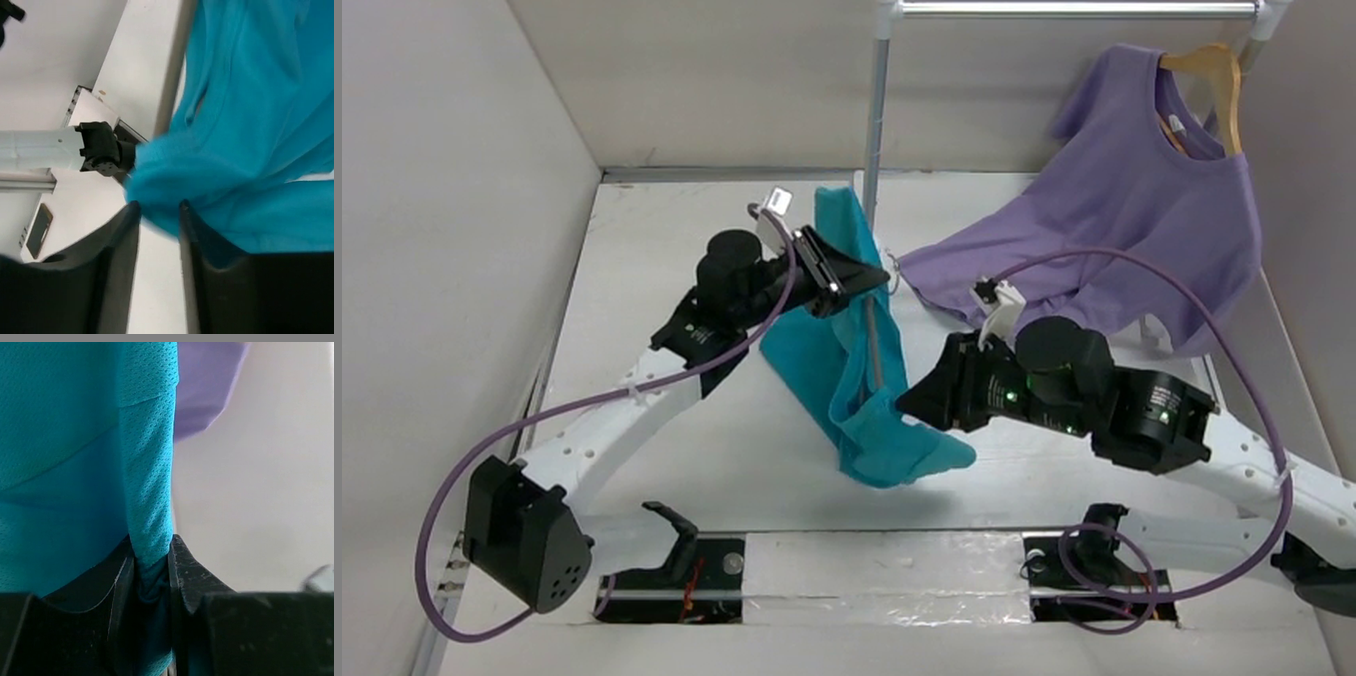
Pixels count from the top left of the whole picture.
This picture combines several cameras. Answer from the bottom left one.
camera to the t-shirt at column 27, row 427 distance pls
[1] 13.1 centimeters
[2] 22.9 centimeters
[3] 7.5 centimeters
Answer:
[1]
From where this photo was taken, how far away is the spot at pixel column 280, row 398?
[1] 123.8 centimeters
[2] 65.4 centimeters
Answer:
[2]
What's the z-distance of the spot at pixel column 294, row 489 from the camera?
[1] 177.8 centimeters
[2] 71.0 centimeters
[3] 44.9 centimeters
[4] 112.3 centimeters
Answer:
[2]
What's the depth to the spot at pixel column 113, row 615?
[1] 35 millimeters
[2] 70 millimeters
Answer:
[2]
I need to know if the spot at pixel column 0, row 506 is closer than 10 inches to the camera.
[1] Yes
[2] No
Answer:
[1]
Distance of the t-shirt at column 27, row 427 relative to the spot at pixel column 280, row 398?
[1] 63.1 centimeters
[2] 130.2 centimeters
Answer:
[1]
